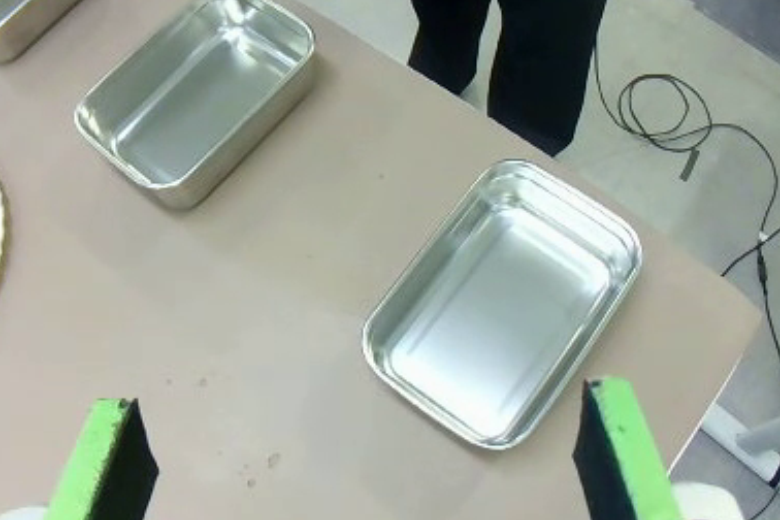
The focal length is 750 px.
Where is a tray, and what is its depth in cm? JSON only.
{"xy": [479, 335], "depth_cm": 52.2}
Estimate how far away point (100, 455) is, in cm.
11.9
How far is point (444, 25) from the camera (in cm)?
134.3
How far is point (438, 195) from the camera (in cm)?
56.7
